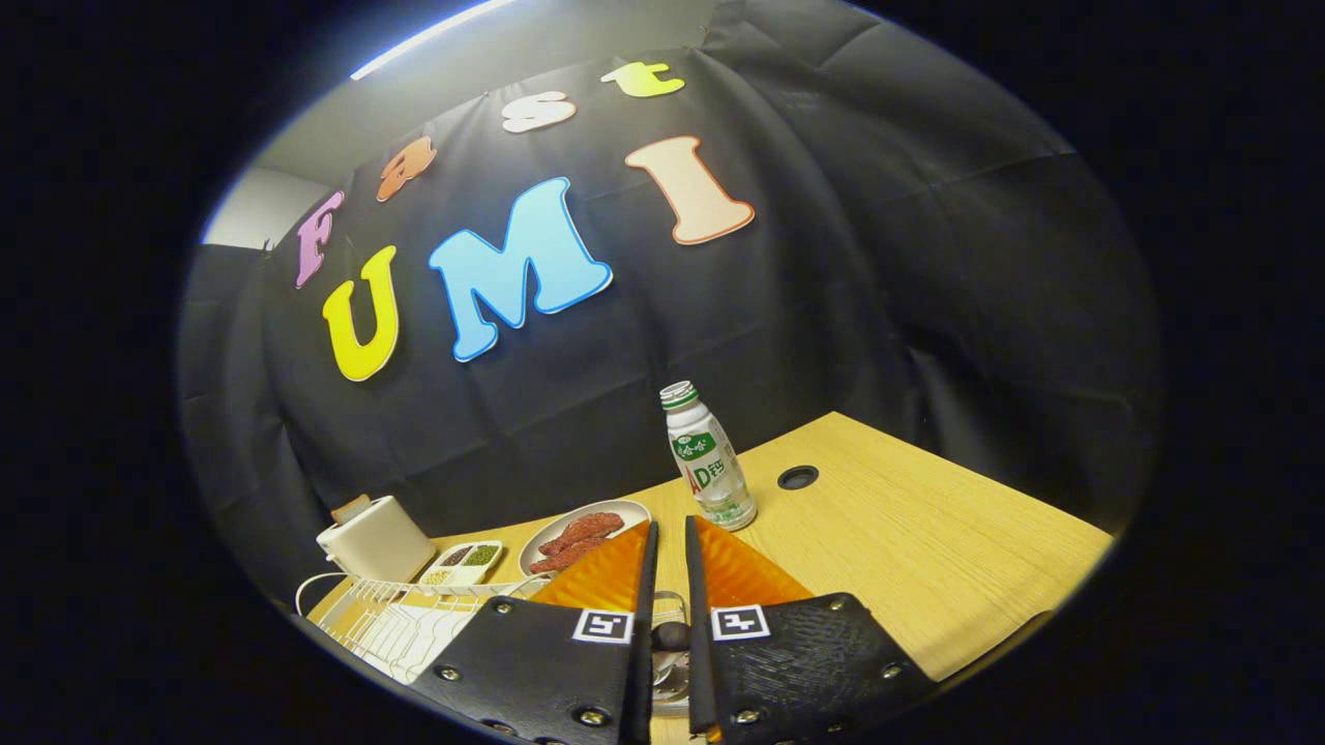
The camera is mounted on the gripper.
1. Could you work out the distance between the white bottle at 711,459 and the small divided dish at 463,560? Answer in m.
0.484 m.
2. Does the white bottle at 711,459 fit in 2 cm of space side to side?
No.
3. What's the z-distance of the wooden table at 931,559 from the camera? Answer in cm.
17.7 cm.
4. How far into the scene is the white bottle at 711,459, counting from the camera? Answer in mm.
321 mm.
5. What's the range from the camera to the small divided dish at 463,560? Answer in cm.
42.1 cm.
